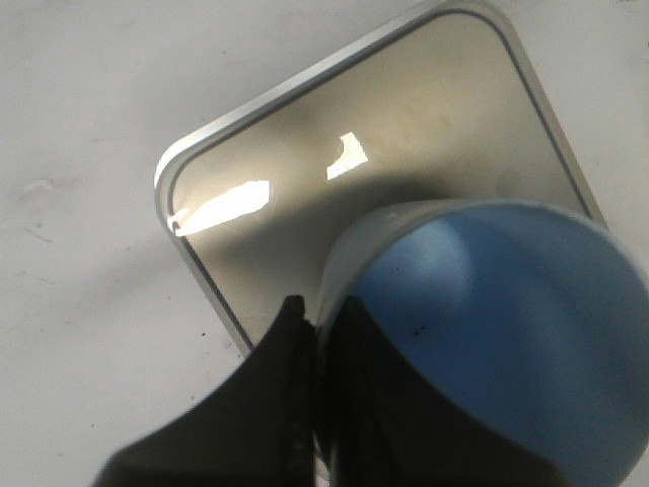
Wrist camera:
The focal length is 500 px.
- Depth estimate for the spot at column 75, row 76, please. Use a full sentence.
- The distance from the camera to the spot at column 75, row 76 comes out to 20.5 centimeters.
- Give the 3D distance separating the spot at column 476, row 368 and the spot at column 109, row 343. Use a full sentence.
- The distance from the spot at column 476, row 368 to the spot at column 109, row 343 is 15.4 centimeters.
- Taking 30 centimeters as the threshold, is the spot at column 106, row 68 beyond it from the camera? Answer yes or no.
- no
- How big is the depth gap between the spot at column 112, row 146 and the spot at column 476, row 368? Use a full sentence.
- In this image, the spot at column 112, row 146 is behind the spot at column 476, row 368 by roughly 3.9 centimeters.
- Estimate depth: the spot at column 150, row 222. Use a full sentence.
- The scene depth at the spot at column 150, row 222 is 21.3 centimeters.
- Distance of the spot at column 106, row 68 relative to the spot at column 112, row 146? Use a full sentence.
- In the real scene, the spot at column 112, row 146 and the spot at column 106, row 68 are separated by 3.2 centimeters, point to point.
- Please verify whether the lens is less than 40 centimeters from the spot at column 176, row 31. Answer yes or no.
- yes
